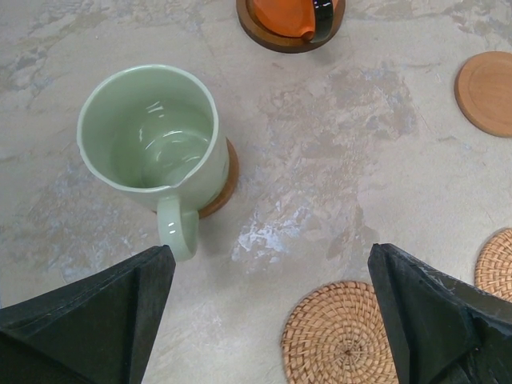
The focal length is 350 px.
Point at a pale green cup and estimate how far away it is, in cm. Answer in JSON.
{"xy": [150, 137], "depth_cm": 27.9}
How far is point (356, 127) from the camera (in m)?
0.320
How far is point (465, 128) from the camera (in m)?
0.323
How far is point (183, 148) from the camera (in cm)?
30.0
